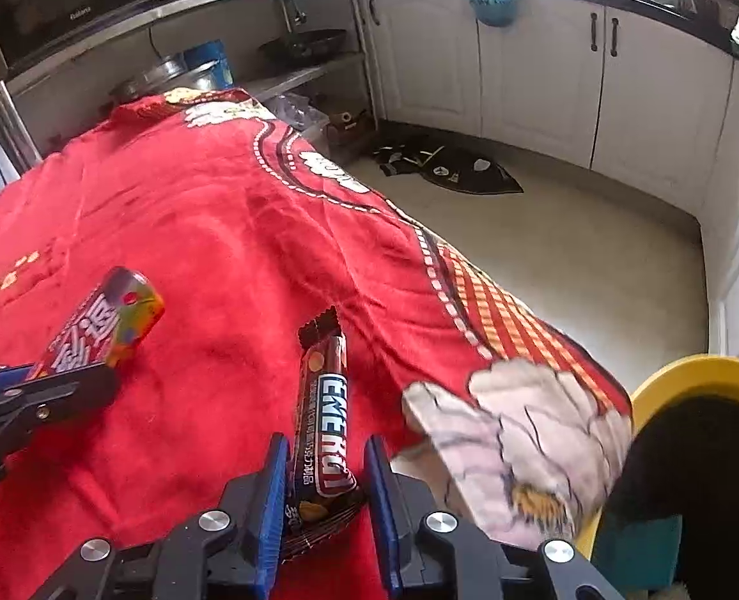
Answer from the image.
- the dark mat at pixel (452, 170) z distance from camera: 132.2 centimetres
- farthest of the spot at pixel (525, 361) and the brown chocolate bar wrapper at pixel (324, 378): The spot at pixel (525, 361)
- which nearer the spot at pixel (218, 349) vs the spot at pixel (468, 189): The spot at pixel (218, 349)
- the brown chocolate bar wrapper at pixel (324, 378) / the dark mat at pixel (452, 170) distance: 133.7 centimetres
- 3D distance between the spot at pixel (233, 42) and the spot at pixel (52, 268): 138.4 centimetres
